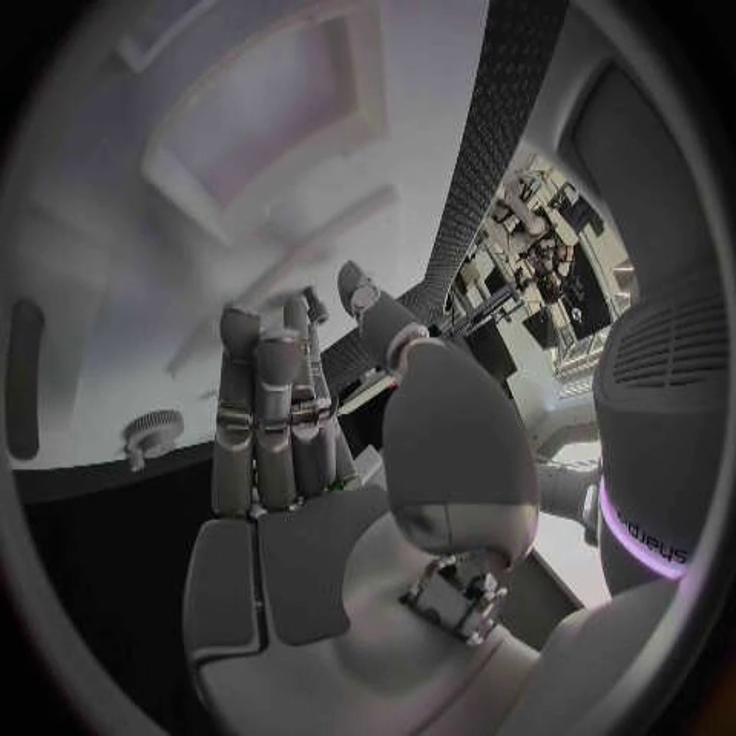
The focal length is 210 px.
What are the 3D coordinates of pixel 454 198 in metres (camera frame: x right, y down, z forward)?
(0.079, -0.116, 0.144)

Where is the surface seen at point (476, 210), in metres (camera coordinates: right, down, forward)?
(0.124, -0.136, 0.180)

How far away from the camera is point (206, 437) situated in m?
0.257

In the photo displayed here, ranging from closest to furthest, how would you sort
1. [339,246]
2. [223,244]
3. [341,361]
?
[223,244]
[339,246]
[341,361]

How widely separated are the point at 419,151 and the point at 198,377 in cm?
19.9

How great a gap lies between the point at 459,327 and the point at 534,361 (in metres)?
3.039

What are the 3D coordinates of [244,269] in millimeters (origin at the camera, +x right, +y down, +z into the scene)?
(-61, -40, 92)

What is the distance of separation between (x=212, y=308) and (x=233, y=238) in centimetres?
4.1

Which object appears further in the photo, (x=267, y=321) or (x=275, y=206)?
(x=267, y=321)

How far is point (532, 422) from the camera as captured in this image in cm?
292.9

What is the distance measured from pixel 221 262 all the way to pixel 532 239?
2.891 metres

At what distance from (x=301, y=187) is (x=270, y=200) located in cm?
1.4

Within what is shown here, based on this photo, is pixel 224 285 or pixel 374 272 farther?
pixel 374 272

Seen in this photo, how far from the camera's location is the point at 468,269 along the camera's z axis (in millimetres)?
1184

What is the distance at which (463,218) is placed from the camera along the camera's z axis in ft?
0.595

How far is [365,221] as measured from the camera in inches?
4.46

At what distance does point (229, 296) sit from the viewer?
0.099 m

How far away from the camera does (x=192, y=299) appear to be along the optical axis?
82 mm

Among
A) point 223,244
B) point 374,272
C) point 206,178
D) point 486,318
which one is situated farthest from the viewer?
point 486,318

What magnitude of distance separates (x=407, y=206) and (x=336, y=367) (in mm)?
294

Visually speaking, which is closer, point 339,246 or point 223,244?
point 223,244

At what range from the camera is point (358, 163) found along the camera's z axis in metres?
0.078

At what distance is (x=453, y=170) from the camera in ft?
0.359
